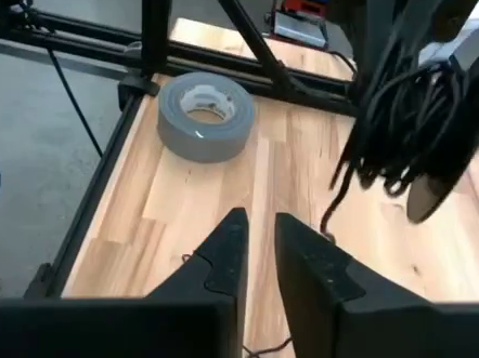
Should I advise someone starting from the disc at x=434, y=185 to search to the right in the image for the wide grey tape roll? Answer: no
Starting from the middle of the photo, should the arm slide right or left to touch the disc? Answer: right
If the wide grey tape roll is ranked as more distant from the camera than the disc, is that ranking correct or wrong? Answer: correct
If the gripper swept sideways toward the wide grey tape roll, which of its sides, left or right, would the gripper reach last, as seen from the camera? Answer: left
